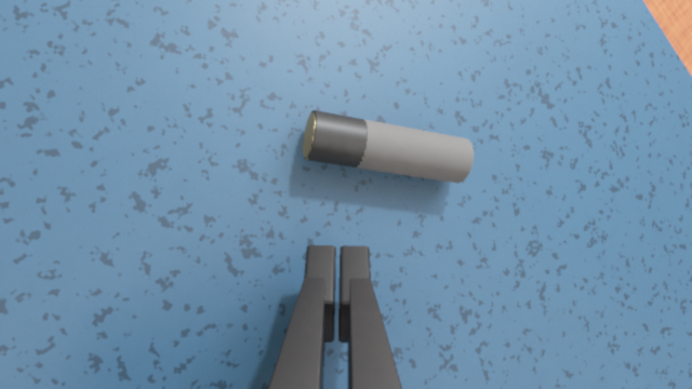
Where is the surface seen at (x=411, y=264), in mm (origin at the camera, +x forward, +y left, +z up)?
(142, -21, -22)

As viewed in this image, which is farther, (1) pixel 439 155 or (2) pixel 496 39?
(2) pixel 496 39

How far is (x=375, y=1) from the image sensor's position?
0.482 feet

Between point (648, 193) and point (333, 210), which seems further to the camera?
point (648, 193)

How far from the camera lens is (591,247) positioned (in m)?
0.165

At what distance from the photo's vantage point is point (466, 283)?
147mm

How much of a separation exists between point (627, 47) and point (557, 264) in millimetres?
95

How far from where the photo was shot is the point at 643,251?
17.3 cm

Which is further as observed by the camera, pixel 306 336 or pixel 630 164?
pixel 630 164

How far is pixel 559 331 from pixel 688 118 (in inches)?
4.30

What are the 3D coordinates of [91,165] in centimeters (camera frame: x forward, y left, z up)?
(11.6, 6.6, 0.7)

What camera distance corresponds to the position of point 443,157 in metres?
0.133

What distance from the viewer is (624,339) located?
165 mm

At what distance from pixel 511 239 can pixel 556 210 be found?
0.073 feet

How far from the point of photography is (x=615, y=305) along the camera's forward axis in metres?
0.166

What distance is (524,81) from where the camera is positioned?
0.534ft

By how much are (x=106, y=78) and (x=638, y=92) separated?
19.1 cm
